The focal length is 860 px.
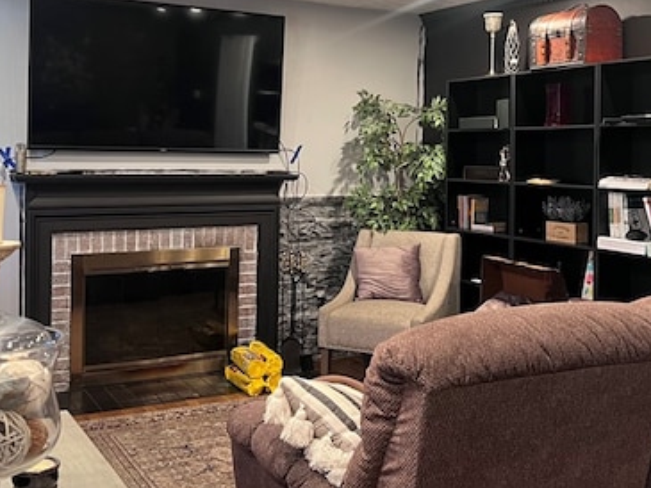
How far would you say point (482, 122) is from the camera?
5366 millimetres

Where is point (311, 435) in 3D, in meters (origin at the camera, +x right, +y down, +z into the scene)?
(-0.03, 0.47, 2.18)

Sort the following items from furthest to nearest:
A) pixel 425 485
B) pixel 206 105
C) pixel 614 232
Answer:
pixel 206 105, pixel 614 232, pixel 425 485

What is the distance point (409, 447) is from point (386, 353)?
200mm

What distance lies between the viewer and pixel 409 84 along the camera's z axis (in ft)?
20.3

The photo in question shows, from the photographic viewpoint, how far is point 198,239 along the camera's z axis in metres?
5.41

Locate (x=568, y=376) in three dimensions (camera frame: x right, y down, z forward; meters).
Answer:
(0.53, 0.29, 1.89)

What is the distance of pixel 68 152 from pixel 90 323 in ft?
3.39

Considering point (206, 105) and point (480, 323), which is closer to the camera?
point (480, 323)

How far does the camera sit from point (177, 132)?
210 inches

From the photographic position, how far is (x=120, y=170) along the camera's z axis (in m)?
5.24

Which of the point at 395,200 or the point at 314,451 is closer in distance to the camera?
the point at 314,451

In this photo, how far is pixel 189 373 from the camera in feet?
18.3

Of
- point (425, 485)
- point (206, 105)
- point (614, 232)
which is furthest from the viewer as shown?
point (206, 105)

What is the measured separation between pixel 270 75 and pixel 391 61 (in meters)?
1.00

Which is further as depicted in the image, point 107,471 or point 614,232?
point 614,232

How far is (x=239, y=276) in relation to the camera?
5562 millimetres

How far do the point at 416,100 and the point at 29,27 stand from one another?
107 inches

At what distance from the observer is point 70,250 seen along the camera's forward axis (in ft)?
16.6

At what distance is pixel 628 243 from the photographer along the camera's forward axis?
4.36m

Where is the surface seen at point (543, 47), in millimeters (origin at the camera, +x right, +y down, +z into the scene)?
(1244, -1126, 4825)

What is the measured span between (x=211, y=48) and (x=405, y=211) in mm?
1649

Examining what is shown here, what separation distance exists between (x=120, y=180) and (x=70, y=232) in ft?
1.34
